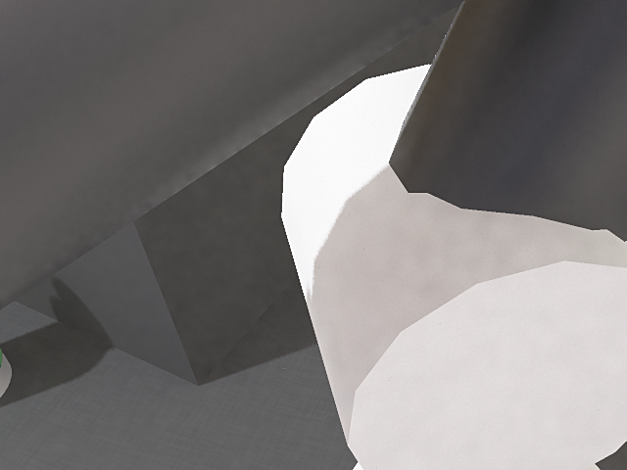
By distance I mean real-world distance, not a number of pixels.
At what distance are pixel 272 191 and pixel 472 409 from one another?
1.009ft

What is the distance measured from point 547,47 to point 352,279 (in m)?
0.08

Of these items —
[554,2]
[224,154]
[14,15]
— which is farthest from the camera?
[554,2]

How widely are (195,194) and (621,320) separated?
284mm

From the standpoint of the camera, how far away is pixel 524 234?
21.1 centimetres

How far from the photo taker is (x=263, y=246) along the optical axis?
20.72 inches

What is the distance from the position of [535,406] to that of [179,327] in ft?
0.92

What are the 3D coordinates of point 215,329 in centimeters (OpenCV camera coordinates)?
(-6.1, 5.8, 50.6)

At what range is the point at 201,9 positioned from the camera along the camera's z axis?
13.2cm

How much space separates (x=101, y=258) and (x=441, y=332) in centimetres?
30.6

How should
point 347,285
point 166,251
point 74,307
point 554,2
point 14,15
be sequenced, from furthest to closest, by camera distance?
1. point 74,307
2. point 166,251
3. point 347,285
4. point 554,2
5. point 14,15

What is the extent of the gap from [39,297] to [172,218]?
171 millimetres

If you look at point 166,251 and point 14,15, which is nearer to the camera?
point 14,15

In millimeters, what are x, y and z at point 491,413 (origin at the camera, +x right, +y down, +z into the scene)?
(50, 51, 233)

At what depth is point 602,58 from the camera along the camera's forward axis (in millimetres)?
194

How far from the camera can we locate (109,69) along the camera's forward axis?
0.13 meters

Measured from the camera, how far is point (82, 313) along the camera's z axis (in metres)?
0.54

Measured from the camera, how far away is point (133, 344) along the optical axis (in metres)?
0.52

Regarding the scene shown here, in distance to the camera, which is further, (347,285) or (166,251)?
(166,251)

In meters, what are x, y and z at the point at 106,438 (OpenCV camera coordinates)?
(-0.123, 0.121, 0.488)

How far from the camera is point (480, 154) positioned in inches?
8.51

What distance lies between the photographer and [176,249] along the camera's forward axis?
45.7cm
